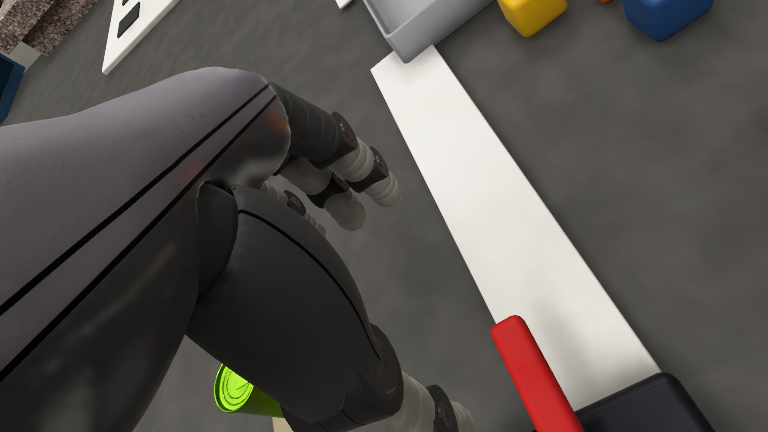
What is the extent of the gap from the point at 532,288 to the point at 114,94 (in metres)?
1.174

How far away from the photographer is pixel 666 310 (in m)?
0.301

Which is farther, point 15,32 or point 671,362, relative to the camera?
point 15,32

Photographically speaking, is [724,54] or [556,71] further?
[556,71]

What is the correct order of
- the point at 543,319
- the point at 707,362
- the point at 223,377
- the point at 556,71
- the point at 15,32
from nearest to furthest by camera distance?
1. the point at 707,362
2. the point at 543,319
3. the point at 223,377
4. the point at 556,71
5. the point at 15,32

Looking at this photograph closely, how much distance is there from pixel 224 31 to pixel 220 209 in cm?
96.3

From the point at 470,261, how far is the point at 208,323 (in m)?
0.327

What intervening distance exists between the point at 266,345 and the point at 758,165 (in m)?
0.358

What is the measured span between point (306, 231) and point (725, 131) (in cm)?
35.9

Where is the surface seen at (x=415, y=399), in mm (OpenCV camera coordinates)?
(8, 44, 111)

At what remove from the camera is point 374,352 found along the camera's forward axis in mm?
97

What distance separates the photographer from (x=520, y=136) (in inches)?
16.59

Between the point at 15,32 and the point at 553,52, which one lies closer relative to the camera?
the point at 553,52

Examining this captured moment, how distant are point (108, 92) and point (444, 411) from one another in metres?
1.332

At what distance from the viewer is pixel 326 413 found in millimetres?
91

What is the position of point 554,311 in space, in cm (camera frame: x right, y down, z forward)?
(12.3, 6.9, 33.1)

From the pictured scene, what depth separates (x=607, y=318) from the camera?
31.0 centimetres

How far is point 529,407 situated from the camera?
0.250 m

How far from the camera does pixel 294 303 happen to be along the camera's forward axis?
0.258 ft

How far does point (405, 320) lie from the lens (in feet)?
1.340

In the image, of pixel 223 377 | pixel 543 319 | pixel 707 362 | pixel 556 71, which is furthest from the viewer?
pixel 556 71

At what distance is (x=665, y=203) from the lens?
329mm

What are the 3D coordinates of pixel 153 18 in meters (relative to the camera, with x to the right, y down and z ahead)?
(-0.588, -0.504, 1.169)
